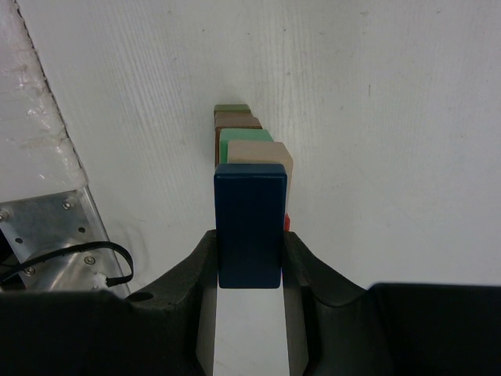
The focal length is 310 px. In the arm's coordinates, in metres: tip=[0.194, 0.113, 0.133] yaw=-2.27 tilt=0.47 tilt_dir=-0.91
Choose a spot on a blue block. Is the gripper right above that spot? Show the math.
Blue block: pixel (249, 191)
Where the gripper would land: (253, 229)
Error right in the image ≈ -0.003 m
Error up in the image ≈ 0.027 m
Image right, in the arm's axes = (cos(yaw), sin(yaw)) = (cos(-2.27), sin(-2.27)) = (-0.644, -0.765)
Image up, in the arm's axes = (-sin(yaw), cos(yaw)) = (0.765, -0.644)
Move = error right × image right + error up × image up = -0.003 × (-0.644, -0.765) + 0.027 × (0.765, -0.644) = (0.023, -0.015) m
Goal = tip + move = (0.194, 0.113) + (0.023, -0.015) = (0.217, 0.098) m
Distance to move = √(0.023² + (-0.015)²) = 0.027 m
Lined up (within 0.02 m)? 0.027 ≥ 0.02, so no
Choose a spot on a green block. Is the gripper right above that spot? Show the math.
Green block: pixel (230, 133)
Where the gripper would land: (253, 229)
Error right in the image ≈ -0.009 m
Error up in the image ≈ 0.037 m
Image right, in the arm's axes = (cos(yaw), sin(yaw)) = (cos(-2.27), sin(-2.27)) = (-0.644, -0.765)
Image up, in the arm's axes = (-sin(yaw), cos(yaw)) = (0.765, -0.644)
Move = error right × image right + error up × image up = -0.009 × (-0.644, -0.765) + 0.037 × (0.765, -0.644) = (0.034, -0.017) m
Goal = tip + move = (0.194, 0.113) + (0.034, -0.017) = (0.228, 0.096) m
Distance to move = √(0.034² + (-0.017)²) = 0.038 m
Lined up (within 0.02 m)? 0.038 ≥ 0.02, so no
